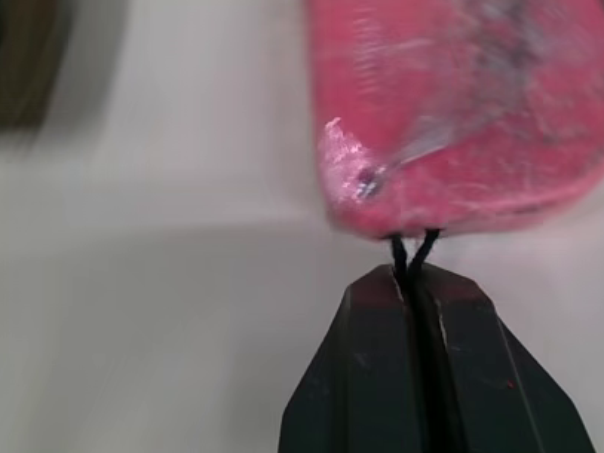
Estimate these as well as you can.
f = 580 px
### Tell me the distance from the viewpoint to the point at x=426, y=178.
The camera is 9.0 centimeters from the point at x=426, y=178.

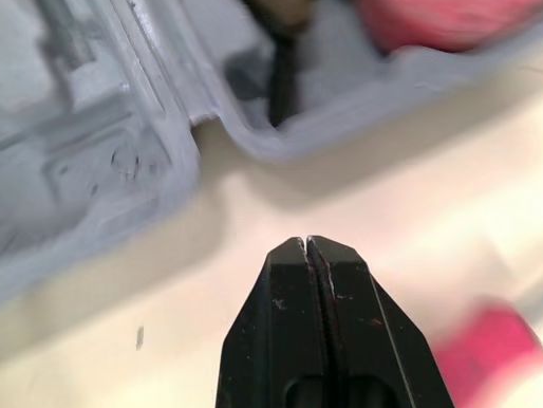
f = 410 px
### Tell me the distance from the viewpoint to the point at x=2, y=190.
The camera is 10.4 centimeters from the point at x=2, y=190.

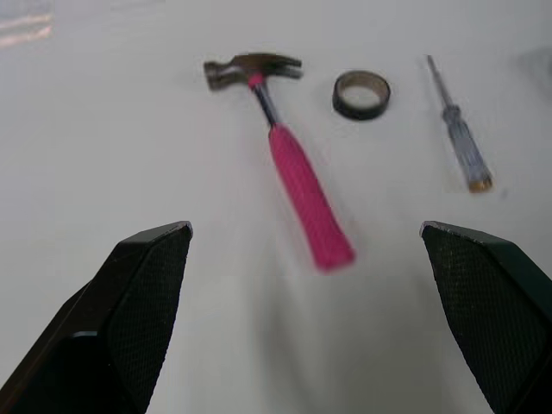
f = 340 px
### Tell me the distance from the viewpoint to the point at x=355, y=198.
The camera is 21.3 centimeters from the point at x=355, y=198.

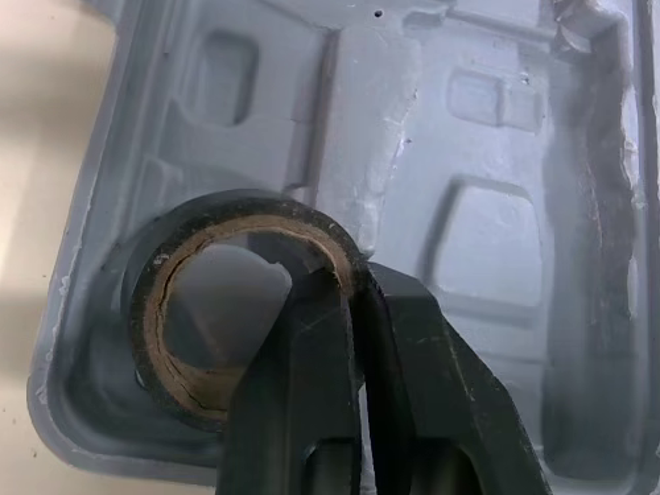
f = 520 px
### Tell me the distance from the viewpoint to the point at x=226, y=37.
The camera is 11.6 centimeters from the point at x=226, y=37.

